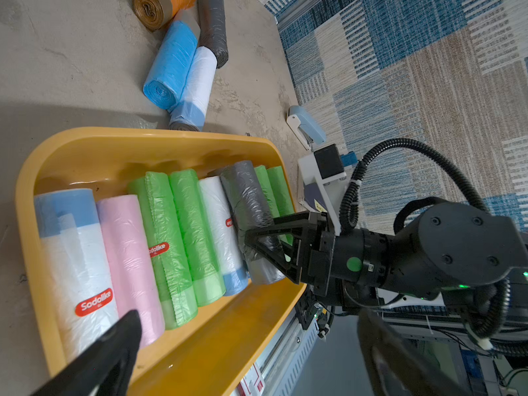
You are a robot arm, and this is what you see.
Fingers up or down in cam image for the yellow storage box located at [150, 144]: up
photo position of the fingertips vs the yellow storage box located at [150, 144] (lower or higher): lower
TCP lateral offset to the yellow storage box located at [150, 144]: left: 98mm
